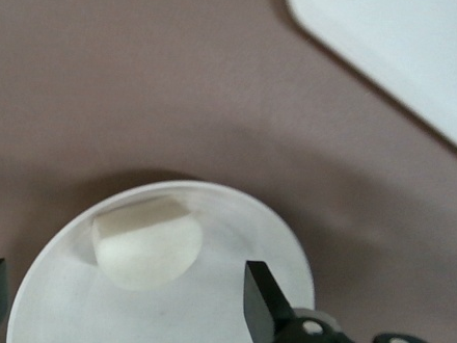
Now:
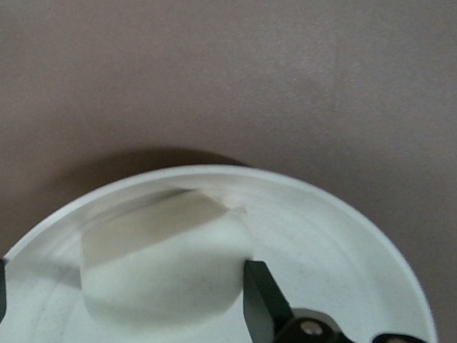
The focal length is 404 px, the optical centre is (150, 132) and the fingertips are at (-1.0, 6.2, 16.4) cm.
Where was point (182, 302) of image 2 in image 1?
[157, 264]
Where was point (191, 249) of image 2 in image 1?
[165, 233]
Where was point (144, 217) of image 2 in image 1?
[137, 211]
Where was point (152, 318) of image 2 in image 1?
[137, 272]
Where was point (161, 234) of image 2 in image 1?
[147, 222]
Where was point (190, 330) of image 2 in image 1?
[161, 281]
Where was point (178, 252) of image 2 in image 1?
[157, 234]
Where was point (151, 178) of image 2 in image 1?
[141, 187]
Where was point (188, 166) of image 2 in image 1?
[164, 181]
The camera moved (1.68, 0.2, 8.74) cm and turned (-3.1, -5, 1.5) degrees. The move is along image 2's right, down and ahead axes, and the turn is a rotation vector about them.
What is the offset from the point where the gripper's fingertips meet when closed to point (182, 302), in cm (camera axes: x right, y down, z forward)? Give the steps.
In image 1: (157, 264)
Lens distortion: small
Corrected for the turn = (157, 264) rotated by (3.1, 5, -1.5) degrees = (195, 240)
Disparity in y = 240 - 302 = -62 px
Pixels from centre = 240 - 132 = 108 px
Depth = (focal length * move down - pixels from centre * move ahead) / disparity = (404 * 0.2 - 108 * 8.74) / (-62) = (80.8 - 943.92) / (-62) = -863.12 / (-62) = 13.9 cm
Right of the camera = (x - centre x) * depth / focal length = (182 - 150) * 13.9 / 404 = 1.1 cm
Down from the camera = (y - centre y) * depth / focal length = (302 - 132) * 13.9 / 404 = 5.8 cm
Offset = (right, down, depth) - fingertips = (1.1, 5.8, 13.9) - (-1.0, 6.2, 16.4) = (2.1, -0.4, -2.5) cm
If I closed now, would that point be between the fingertips? maybe
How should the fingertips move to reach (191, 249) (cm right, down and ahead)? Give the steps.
In image 1: (165, 233)
Lens distortion: small
Corrected for the turn = (165, 233) rotated by (3.1, 5, -1.5) degrees = (202, 210)
Disparity in y = 210 - 249 = -39 px
Pixels from centre = 210 - 132 = 78 px
Depth = (focal length * move down - pixels from centre * move ahead) / disparity = (404 * 0.2 - 78 * 8.74) / (-39) = (80.8 - 681.72) / (-39) = -600.92 / (-39) = 15.4 cm
Right of the camera = (x - centre x) * depth / focal length = (191 - 150) * 15.4 / 404 = 1.6 cm
Down from the camera = (y - centre y) * depth / focal length = (249 - 132) * 15.4 / 404 = 4.5 cm
Offset = (right, down, depth) - fingertips = (1.6, 4.5, 15.4) - (-1.0, 6.2, 16.4) = (2.6, -1.7, -1.0) cm
If I closed now, would that point be between the fingertips? maybe
